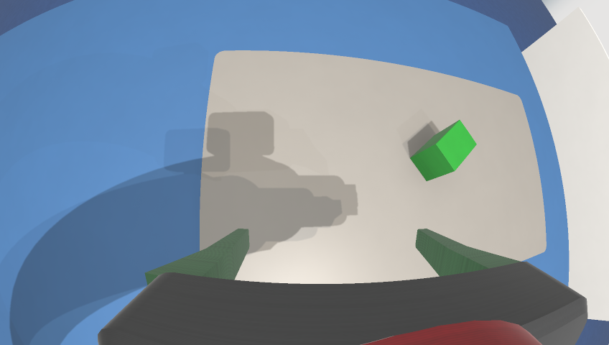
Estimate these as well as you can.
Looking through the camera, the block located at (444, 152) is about 22 centimetres away.
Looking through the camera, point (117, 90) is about 24 centimetres away.
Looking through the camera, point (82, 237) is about 20 centimetres away.
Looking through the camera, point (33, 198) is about 19 centimetres away.
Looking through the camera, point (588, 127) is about 33 centimetres away.
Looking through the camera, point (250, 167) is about 24 centimetres away.
